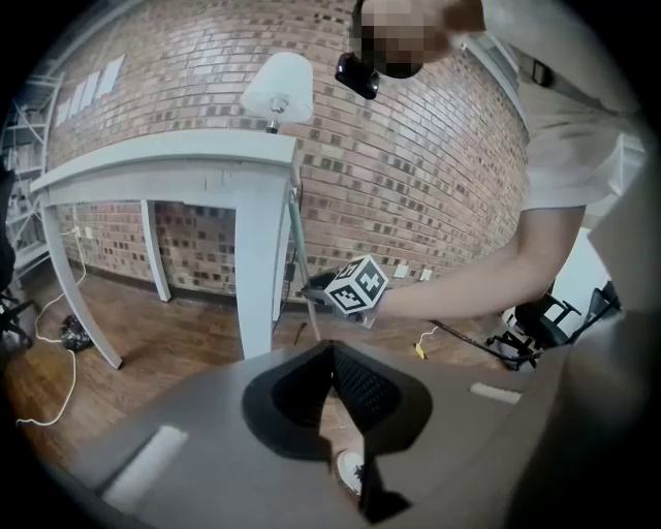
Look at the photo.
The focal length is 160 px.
> Would you say pixel [448, 238] is behind pixel [198, 211], depth-wise, from the camera's view? Yes or no?
Yes.
> Report the point-to-point distance between pixel [448, 238] and pixel [459, 259]. Answer in a sentence.
The vector from pixel [448, 238] to pixel [459, 259] has a length of 297 millimetres.
> Which of the two, pixel [294, 287] or pixel [459, 259], is further from the camera? Answer in a sentence.
Of pixel [294, 287] and pixel [459, 259], the one farther from the camera is pixel [459, 259].
